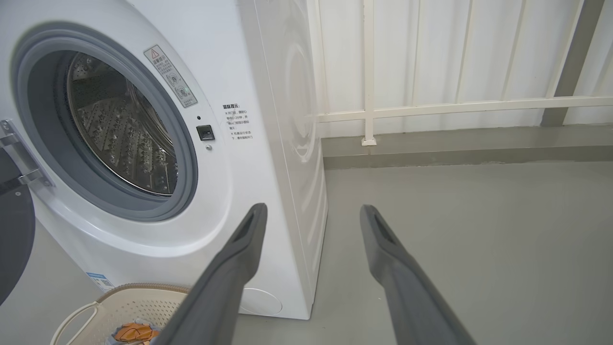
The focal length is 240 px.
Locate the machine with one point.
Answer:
[312, 208]

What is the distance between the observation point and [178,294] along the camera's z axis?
51.0 cm

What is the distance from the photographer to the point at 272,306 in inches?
19.79

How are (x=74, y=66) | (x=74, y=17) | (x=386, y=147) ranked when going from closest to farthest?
1. (x=74, y=17)
2. (x=74, y=66)
3. (x=386, y=147)

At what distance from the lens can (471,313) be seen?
495 mm

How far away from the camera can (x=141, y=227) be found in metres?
0.478

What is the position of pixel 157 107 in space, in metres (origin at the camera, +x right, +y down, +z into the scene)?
(-0.202, -0.087, 0.327)

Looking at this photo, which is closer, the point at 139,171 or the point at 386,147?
the point at 139,171

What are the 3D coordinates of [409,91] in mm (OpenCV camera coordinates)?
(487, -364, 1096)

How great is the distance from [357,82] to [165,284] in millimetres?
1022

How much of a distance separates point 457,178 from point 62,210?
1217 mm

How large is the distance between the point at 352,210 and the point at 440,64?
2.443ft

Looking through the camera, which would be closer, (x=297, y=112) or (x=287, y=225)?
(x=287, y=225)

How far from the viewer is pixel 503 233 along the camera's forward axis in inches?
26.36

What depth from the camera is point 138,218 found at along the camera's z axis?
18.19 inches

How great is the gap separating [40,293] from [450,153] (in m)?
1.570

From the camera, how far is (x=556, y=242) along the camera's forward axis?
61.1 cm

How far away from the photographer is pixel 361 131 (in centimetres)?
121.2

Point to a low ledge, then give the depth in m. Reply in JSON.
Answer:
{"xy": [455, 153], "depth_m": 1.031}
